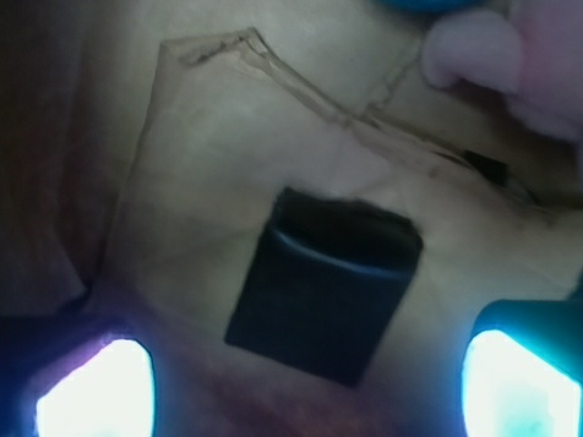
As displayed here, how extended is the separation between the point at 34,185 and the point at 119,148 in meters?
0.03

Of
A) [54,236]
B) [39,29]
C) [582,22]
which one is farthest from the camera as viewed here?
[54,236]

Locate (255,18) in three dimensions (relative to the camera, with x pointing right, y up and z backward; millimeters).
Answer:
(-10, 54, -106)

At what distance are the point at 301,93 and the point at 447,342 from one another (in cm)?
9.5

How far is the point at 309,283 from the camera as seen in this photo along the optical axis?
109mm

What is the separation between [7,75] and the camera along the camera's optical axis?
9.1 cm

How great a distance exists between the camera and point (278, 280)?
0.11 m

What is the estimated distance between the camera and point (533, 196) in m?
0.12

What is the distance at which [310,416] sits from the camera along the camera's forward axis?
0.469ft

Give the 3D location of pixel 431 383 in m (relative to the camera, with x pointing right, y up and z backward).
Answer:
(0.050, -0.059, -0.144)

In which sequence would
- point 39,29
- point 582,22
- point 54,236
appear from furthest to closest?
point 54,236, point 39,29, point 582,22

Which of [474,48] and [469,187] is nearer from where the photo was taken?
[474,48]

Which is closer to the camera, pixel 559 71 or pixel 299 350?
pixel 559 71

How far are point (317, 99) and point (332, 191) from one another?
0.091ft

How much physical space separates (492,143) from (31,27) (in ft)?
0.41

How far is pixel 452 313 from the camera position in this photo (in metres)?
0.13

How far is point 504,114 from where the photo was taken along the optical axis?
0.357 ft

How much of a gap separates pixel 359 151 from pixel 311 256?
34 mm

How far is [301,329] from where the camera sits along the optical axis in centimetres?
11.5

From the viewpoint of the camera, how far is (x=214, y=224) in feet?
0.43

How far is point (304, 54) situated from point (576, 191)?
8.8cm

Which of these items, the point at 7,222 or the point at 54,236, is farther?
the point at 54,236

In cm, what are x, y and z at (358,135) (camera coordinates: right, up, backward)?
(1.9, 2.4, -11.4)
